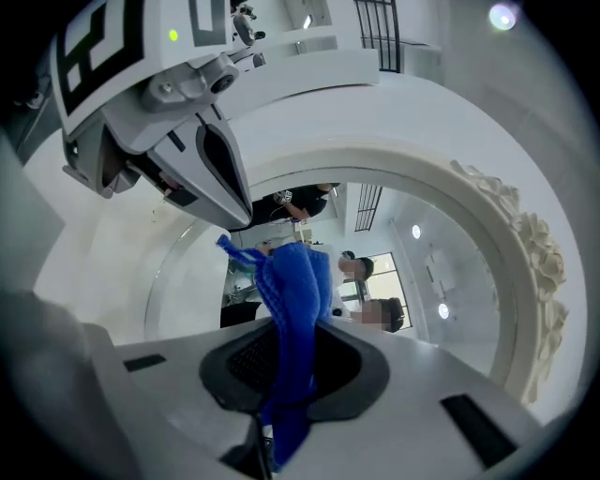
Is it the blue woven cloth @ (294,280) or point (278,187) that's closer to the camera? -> The blue woven cloth @ (294,280) is the nearer one.
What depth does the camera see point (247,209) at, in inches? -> It's roughly 4.9 inches from the lens.
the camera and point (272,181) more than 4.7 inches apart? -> yes
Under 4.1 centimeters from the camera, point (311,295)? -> no
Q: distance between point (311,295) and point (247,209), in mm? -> approx 94 millimeters
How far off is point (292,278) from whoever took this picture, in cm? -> About 8.7 centimeters.
